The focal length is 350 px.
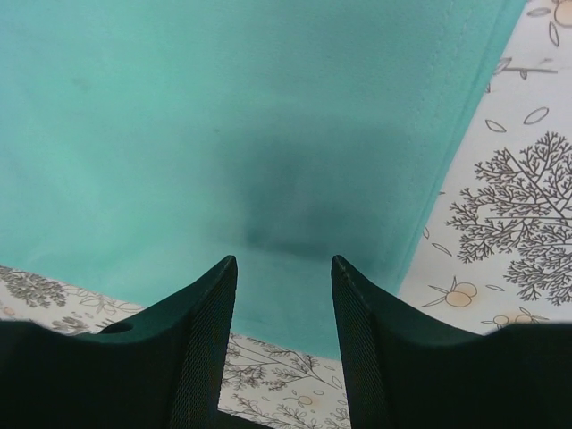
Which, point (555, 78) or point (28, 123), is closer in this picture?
point (555, 78)

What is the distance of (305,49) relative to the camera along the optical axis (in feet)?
0.398

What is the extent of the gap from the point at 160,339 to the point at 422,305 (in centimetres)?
13.6

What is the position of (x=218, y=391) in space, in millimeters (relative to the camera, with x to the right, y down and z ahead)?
(-21, 54, 110)

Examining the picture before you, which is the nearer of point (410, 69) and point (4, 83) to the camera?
point (410, 69)

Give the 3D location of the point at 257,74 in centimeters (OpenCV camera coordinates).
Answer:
(-1.1, -5.3, 12.9)

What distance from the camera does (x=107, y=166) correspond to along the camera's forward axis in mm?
166

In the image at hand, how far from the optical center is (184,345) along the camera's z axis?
0.246 feet

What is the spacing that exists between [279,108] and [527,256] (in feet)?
0.383

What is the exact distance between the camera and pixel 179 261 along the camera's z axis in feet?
0.613

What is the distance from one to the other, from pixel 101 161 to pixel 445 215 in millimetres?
156

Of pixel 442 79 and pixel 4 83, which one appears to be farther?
pixel 4 83

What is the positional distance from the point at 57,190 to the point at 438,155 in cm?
18.3

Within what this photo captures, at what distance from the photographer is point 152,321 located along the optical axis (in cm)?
8.0

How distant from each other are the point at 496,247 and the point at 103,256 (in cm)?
19.8

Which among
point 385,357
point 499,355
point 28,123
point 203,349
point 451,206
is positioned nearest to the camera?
point 499,355

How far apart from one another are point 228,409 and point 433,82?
245mm

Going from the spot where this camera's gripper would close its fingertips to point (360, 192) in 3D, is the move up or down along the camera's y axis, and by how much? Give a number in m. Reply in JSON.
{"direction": "up", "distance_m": 0.030}

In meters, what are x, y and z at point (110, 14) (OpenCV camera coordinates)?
(-0.066, -0.076, 0.130)

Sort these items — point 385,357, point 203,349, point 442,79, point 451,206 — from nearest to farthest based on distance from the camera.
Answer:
point 385,357
point 203,349
point 442,79
point 451,206

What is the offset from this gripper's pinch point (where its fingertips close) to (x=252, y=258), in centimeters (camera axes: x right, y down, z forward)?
(-1.5, 0.1, 2.5)

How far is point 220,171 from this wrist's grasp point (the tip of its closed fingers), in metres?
0.049

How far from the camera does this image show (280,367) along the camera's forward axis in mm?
213

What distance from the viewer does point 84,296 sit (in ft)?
0.726

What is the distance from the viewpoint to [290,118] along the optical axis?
0.135m

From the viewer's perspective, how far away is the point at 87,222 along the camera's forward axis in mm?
188

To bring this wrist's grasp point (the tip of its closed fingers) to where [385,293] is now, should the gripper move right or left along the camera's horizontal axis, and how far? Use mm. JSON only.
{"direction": "right", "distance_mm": 30}
